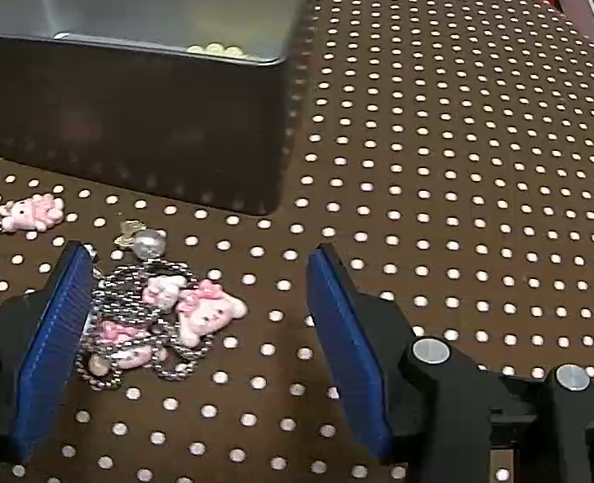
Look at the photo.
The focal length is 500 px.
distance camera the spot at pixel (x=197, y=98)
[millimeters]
~143 mm
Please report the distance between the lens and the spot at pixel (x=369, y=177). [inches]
~7.9 in
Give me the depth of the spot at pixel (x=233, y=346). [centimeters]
~15.8 cm
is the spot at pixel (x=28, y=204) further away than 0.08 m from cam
yep
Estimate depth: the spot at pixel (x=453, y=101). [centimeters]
~23.1 cm
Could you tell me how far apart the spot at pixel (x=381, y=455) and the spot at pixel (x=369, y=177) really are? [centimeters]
~14.1 cm
